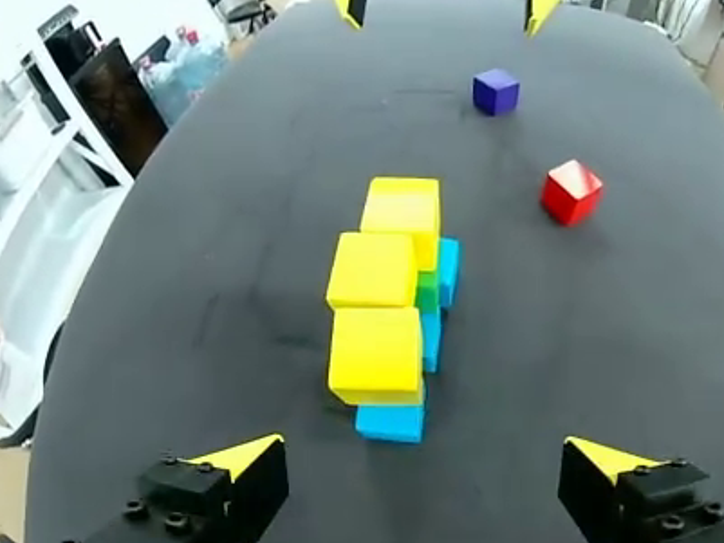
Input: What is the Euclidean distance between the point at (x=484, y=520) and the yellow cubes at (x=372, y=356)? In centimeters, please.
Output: ~12.1 cm
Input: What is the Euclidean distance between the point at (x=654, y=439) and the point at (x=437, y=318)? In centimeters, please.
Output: ~15.3 cm
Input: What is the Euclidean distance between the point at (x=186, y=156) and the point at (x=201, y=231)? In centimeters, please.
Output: ~12.7 cm
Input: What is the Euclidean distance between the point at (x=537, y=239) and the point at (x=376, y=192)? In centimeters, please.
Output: ~13.7 cm
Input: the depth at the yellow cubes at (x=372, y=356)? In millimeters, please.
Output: ~129 mm
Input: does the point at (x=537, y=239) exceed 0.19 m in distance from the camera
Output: Yes
